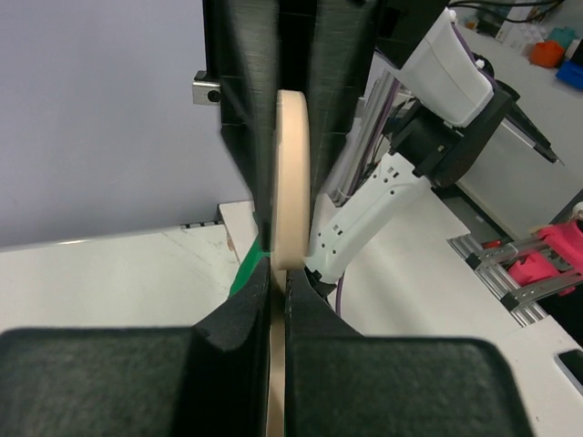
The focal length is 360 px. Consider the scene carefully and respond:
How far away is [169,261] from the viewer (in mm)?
638

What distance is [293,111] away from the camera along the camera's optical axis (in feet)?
0.351

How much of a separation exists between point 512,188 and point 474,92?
7.498ft

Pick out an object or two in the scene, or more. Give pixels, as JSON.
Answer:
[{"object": "hanger", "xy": [292, 173]}]

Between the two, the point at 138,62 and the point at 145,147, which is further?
the point at 145,147

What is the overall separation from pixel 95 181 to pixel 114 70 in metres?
0.201

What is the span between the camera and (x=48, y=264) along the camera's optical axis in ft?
1.891

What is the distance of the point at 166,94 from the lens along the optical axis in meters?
0.557

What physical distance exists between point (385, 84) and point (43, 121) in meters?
0.582

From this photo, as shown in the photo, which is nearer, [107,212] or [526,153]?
[107,212]

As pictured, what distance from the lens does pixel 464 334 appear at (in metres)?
0.670

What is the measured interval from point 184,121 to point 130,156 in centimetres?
11.0

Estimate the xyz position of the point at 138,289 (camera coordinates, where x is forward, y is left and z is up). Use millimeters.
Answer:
(582, 261, -113)

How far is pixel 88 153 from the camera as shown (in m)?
0.572

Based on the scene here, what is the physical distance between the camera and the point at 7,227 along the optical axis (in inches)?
23.54

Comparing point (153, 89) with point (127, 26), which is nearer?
point (127, 26)

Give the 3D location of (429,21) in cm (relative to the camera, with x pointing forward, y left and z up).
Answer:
(22.5, -8.5, 12.8)

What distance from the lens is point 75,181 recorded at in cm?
59.4
